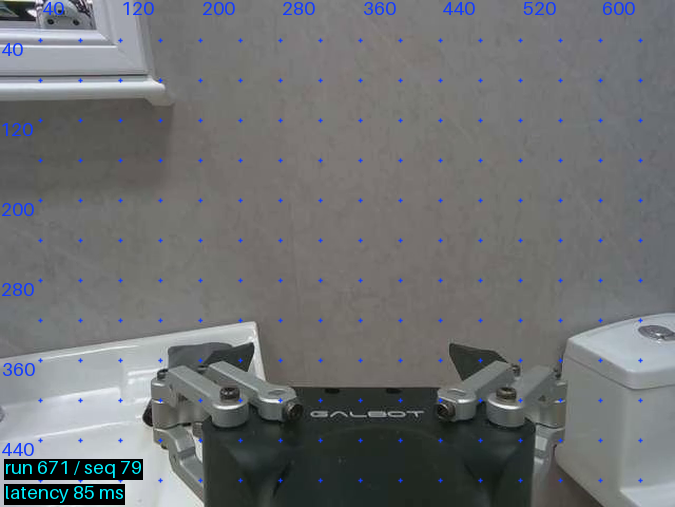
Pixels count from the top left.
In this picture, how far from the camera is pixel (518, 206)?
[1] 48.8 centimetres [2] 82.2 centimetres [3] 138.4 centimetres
2
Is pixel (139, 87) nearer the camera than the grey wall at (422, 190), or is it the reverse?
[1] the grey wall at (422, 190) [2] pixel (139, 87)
2
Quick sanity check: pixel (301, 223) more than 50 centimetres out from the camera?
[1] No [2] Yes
2
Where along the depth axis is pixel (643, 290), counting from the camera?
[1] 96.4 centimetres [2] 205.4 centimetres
1
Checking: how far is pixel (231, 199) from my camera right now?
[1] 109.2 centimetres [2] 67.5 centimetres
2
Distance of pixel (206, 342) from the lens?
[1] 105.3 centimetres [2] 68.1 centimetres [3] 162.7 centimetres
2
